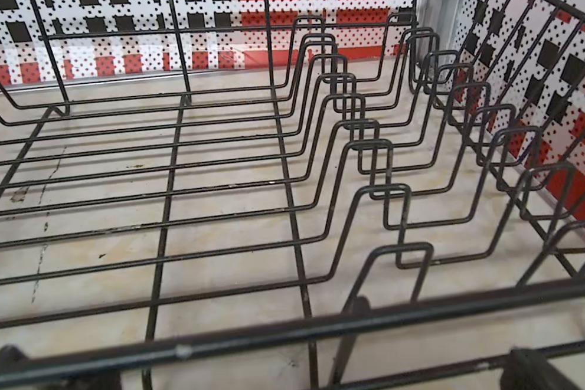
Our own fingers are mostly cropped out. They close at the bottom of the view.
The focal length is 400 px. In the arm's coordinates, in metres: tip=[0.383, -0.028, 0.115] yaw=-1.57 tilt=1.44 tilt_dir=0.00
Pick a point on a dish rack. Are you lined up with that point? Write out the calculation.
Dish rack: pixel (179, 350)
Spot straight below the gripper: (309, 386)
Error right in the image ≈ -0.027 m
Error up in the image ≈ -0.001 m
Image right, in the arm's axes = (cos(yaw), sin(yaw)) = (cos(-1.57), sin(-1.57)) = (0.001, -1.000)
Image up, in the arm's axes = (-sin(yaw), cos(yaw)) = (1.000, 0.001)
Move = error right * image right + error up * image up = -0.027 * (0.001, -1.000) + (-0.001) * (1.000, 0.001) = (-0.001, 0.027) m
Target = tip + move = (0.383, -0.028) + (-0.001, 0.027) = (0.382, -0.001) m
Length of the move = sqrt((-0.001)^2 + 0.027^2) = 0.027 m
Lined up (within 0.02 m)? 0.027 >= 0.02, so no
